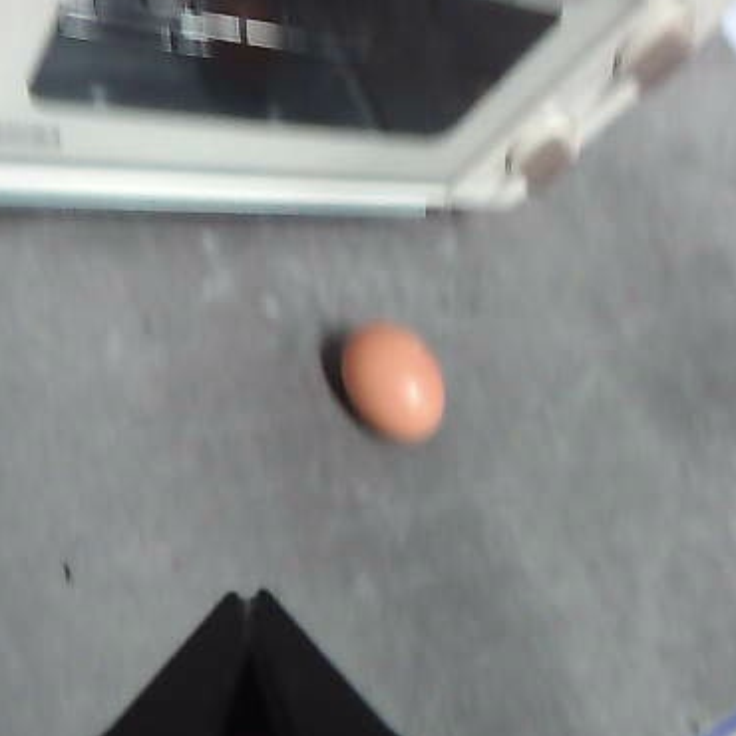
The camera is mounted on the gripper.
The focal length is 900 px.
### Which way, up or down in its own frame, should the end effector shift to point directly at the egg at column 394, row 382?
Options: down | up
down

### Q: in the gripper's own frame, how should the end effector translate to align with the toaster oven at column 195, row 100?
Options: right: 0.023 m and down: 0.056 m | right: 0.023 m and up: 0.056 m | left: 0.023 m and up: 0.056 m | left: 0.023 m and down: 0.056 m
left: 0.023 m and up: 0.056 m

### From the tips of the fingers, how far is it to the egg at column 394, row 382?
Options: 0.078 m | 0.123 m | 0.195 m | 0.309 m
0.309 m

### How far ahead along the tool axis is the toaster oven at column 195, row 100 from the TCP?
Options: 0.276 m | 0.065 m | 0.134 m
0.276 m

